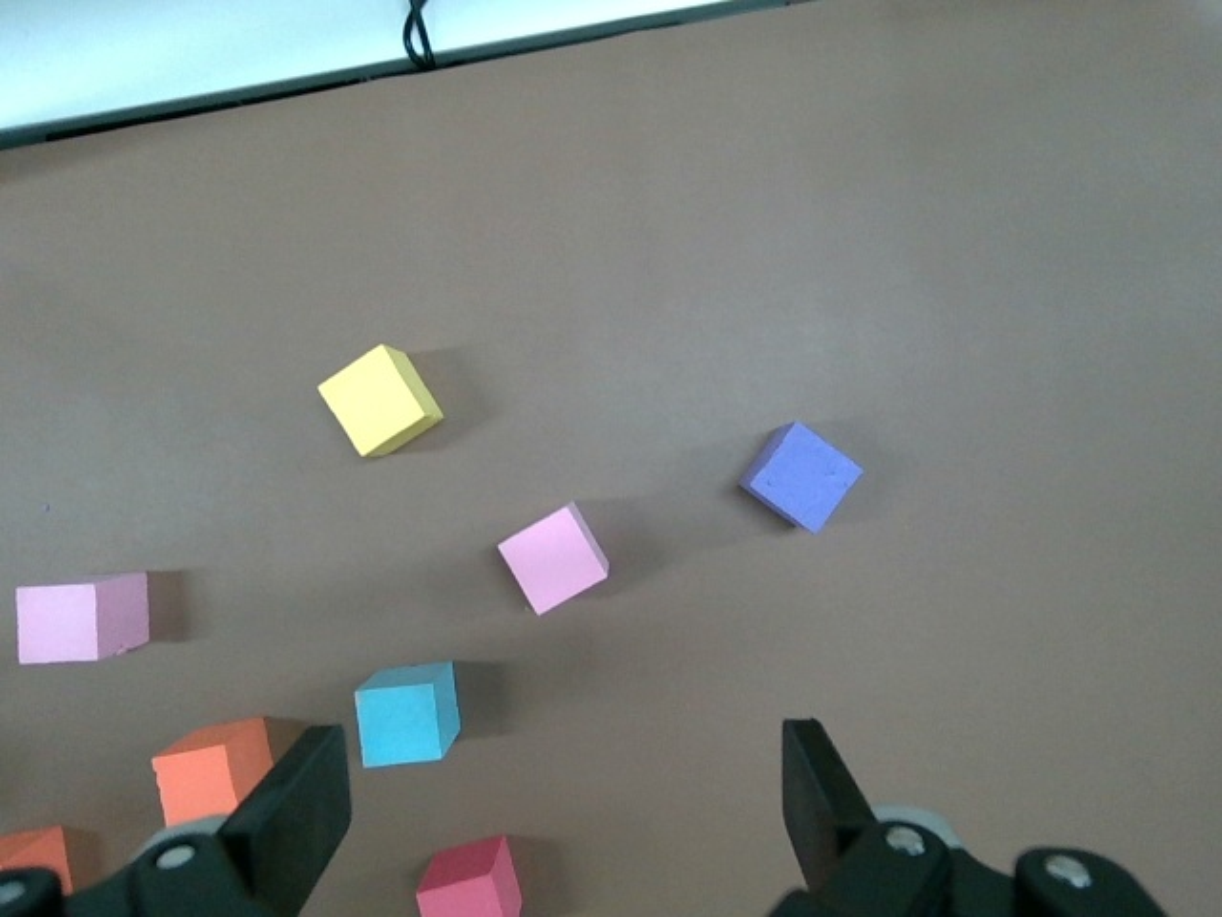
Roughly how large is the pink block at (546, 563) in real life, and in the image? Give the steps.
Physical size ~ 6.3 cm
Endpoints: (518, 580), (593, 537)
Size in the image = sqrt((593 - 518)**2 + (580 - 537)**2) = 86 px
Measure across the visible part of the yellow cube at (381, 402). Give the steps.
Physical size ~ 6.9 cm
Endpoints: (355, 362), (406, 441)
Size in the image = sqrt((406 - 355)**2 + (441 - 362)**2) = 94 px
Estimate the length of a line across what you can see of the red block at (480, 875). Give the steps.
Physical size ~ 7.1 cm
Endpoints: (424, 875), (516, 875)
Size in the image = 516 - 424 = 92 px
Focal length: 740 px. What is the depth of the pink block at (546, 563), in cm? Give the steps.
Depth = focal length * physical size / size in the image = 740 * 6.3 / 86 = 54.2 cm
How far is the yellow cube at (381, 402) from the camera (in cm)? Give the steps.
Depth = focal length * physical size / size in the image = 740 * 6.9 / 94 = 54.3 cm
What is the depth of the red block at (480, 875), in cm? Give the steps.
Depth = focal length * physical size / size in the image = 740 * 7.1 / 92 = 57.1 cm
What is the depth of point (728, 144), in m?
0.596
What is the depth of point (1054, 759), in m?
0.588
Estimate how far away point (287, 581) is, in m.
0.613
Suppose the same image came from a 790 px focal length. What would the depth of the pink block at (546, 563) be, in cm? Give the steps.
Depth = focal length * physical size / size in the image = 790 * 6.3 / 86 = 57.9 cm
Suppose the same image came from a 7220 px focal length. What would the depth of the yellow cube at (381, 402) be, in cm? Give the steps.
Depth = focal length * physical size / size in the image = 7220 * 6.9 / 94 = 530.0 cm
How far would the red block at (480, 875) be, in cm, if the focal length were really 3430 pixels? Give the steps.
Depth = focal length * physical size / size in the image = 3430 * 7.1 / 92 = 264.7 cm
